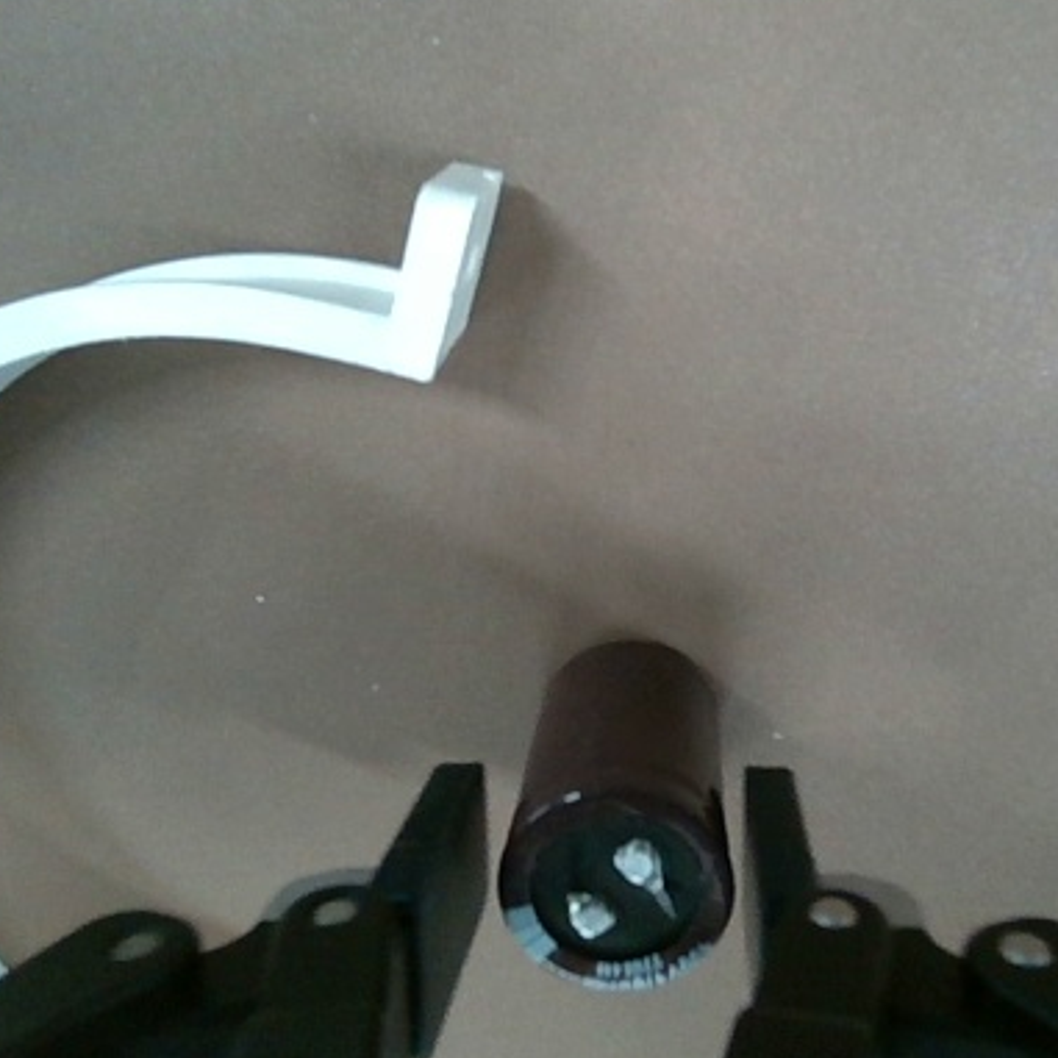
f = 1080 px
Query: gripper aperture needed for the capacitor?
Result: 2.7 centimeters
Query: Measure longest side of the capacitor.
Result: 5.0 centimeters
